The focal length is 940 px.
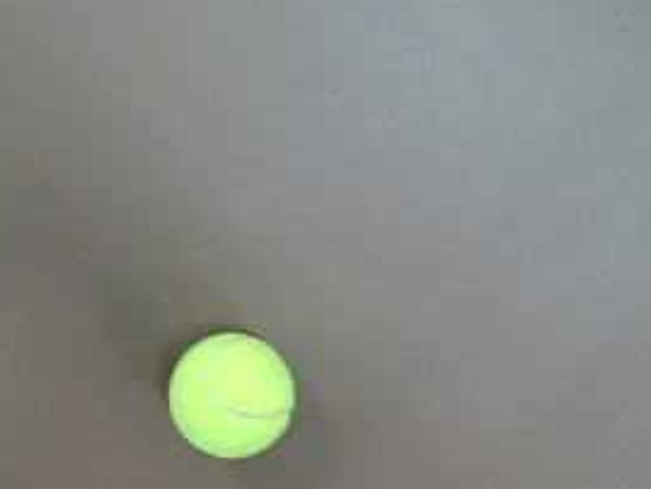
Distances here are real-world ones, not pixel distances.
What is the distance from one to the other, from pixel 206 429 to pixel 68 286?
112 millimetres

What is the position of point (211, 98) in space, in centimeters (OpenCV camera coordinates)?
(-6.1, -7.6, 49.9)

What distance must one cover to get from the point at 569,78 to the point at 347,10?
118mm

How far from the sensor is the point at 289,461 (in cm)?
52.6

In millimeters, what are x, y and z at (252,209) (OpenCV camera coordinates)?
(-40, -18, 508)

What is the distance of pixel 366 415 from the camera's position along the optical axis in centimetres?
52.5

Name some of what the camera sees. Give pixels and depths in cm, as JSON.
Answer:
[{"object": "ball", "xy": [231, 395], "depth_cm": 48.1}]

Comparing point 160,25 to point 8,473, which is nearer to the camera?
point 160,25

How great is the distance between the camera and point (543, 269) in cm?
51.6

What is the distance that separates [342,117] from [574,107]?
0.12 meters

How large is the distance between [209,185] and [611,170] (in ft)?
0.68

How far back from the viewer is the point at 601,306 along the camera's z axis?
0.52m

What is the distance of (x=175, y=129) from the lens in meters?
0.50

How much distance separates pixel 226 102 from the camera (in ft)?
1.64

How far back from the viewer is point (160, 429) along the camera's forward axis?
0.52 meters

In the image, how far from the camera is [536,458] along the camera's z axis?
0.53 metres

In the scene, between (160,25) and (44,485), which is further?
(44,485)
